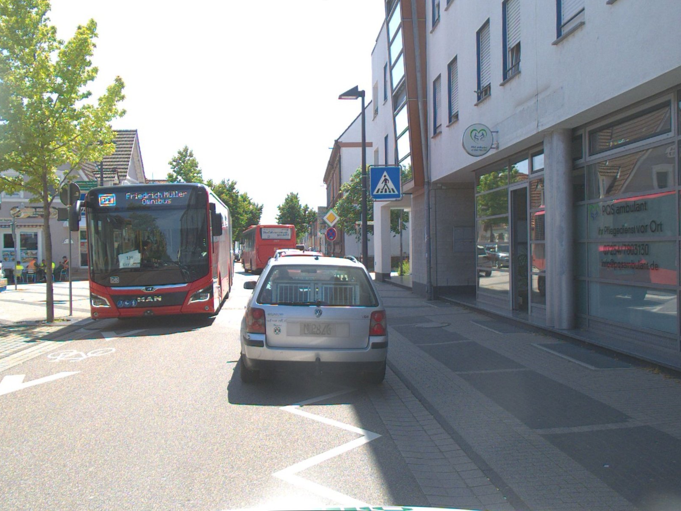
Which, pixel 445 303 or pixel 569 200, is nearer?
pixel 569 200

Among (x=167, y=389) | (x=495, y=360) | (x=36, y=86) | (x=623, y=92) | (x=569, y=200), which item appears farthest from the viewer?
(x=36, y=86)

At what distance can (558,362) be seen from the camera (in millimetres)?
8895

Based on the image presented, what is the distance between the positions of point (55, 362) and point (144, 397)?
3362 millimetres

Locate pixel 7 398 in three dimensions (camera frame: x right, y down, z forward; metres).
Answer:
(-3.66, 1.50, 7.47)

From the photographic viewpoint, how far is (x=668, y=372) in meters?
7.81

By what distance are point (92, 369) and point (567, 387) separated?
605 cm

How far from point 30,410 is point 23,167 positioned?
32.2ft

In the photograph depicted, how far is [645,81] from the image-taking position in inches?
314

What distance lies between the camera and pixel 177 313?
47.2ft

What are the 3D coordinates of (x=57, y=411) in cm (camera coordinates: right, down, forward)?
(-281, 148, 676)

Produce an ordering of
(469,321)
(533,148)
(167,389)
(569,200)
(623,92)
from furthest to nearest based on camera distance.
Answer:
(469,321), (533,148), (569,200), (623,92), (167,389)

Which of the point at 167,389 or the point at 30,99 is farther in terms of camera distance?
the point at 30,99

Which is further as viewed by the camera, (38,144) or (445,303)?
(445,303)

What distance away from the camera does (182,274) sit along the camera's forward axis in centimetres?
1431

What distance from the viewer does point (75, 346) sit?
11.7 metres

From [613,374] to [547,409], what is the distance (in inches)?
69.5

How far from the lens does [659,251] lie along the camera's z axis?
28.6ft

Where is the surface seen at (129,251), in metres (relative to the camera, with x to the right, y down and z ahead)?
(-5.17, -0.10, 16.72)

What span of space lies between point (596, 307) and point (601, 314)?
23 cm

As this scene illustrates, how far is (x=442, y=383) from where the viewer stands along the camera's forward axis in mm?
7933

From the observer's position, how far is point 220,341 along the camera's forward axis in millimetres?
11826

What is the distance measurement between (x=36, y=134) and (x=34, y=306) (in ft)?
22.6
